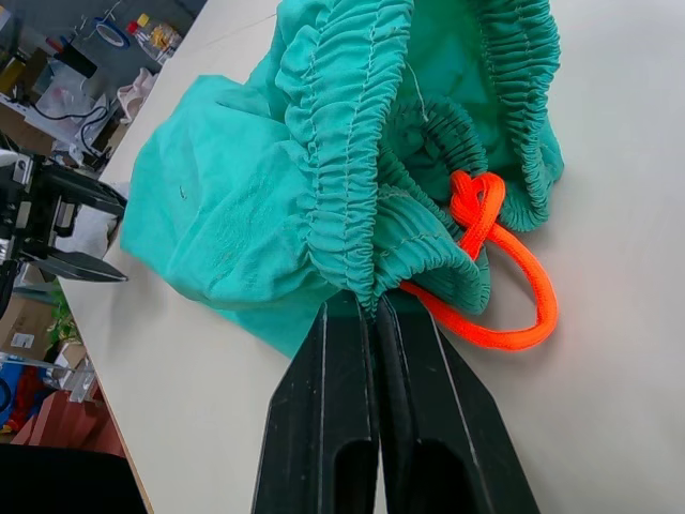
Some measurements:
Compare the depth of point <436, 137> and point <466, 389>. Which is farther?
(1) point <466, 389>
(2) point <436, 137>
(2)

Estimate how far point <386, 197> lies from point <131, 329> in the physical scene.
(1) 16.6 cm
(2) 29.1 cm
(2)

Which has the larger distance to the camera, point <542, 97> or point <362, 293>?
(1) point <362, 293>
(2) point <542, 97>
(2)

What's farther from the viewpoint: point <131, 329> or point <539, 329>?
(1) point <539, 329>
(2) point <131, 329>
(2)

